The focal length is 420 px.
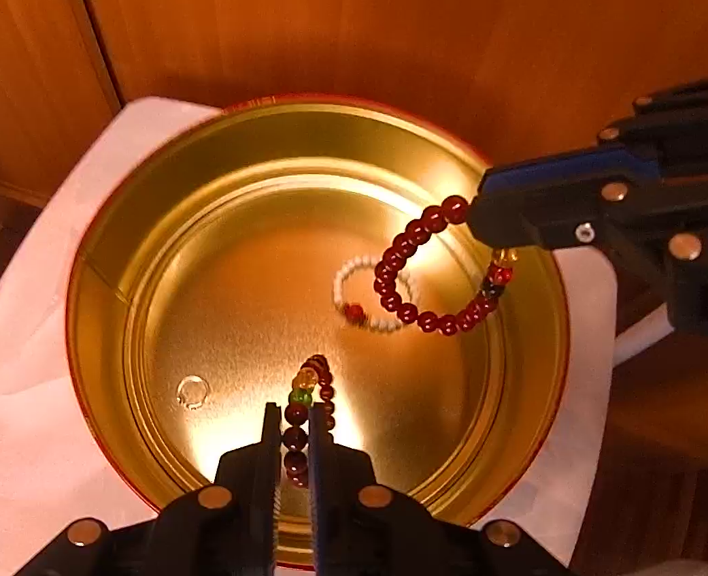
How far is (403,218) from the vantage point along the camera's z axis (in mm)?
313

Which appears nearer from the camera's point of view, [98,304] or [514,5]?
[98,304]

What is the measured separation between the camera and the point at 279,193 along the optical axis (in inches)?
12.02

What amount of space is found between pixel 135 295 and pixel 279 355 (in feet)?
0.342

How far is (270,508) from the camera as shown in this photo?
74 mm

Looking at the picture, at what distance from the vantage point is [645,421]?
600 millimetres

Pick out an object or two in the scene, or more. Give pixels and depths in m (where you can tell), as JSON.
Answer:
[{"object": "dark red bracelet", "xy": [298, 412]}, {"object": "small white bead bracelet", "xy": [349, 309]}, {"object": "round gold-lined tin", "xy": [106, 304], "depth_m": 0.219}, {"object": "clear ring", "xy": [192, 391]}]

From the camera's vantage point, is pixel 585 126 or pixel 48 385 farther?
pixel 585 126

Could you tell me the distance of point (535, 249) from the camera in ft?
0.778

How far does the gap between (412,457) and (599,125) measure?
316 mm

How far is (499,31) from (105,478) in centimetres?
42.9

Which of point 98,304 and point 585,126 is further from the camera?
point 585,126

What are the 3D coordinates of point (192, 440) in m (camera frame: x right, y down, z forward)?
(-0.096, 0.092, 0.226)

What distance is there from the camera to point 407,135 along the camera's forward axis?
27.1 centimetres

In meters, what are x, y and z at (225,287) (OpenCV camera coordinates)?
(-0.086, -0.001, 0.272)

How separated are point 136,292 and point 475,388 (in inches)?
9.32

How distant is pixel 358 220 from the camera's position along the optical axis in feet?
1.002

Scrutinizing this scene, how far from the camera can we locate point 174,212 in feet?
0.880
